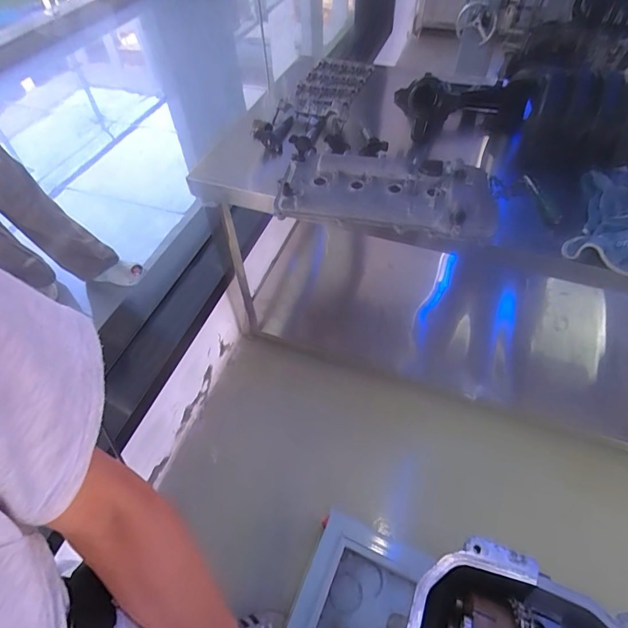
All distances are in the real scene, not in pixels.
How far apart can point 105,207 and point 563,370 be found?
2287mm

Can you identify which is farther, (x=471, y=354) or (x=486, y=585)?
(x=471, y=354)

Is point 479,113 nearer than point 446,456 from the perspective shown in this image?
Yes

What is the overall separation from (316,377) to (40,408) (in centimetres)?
133.2

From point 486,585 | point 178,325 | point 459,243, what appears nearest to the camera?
point 486,585

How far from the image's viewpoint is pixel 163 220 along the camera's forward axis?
205.0 centimetres

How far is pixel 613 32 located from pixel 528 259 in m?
1.295

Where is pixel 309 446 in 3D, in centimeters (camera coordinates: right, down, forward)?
(-1.7, 53.4, 161.2)

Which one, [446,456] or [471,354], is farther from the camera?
[471,354]

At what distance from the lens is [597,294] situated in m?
1.399

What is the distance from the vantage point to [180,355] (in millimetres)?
1292

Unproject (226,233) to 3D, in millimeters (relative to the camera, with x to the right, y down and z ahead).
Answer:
(-257, -237, 1179)

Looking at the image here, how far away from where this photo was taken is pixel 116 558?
12.91 inches

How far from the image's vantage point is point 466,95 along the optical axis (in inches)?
43.23

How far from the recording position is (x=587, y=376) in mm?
1375

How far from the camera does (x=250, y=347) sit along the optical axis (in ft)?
5.365

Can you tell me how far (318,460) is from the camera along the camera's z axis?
1600 mm

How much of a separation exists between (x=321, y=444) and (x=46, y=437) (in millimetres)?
1424

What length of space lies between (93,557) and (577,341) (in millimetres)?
1544

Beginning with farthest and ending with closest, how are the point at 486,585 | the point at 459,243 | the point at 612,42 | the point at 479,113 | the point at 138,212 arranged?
the point at 138,212, the point at 612,42, the point at 479,113, the point at 459,243, the point at 486,585

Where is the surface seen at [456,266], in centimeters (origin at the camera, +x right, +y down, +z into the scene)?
(56.8, -18.9, 159.8)

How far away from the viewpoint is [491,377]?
1.632 meters

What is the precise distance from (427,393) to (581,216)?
2.633 feet
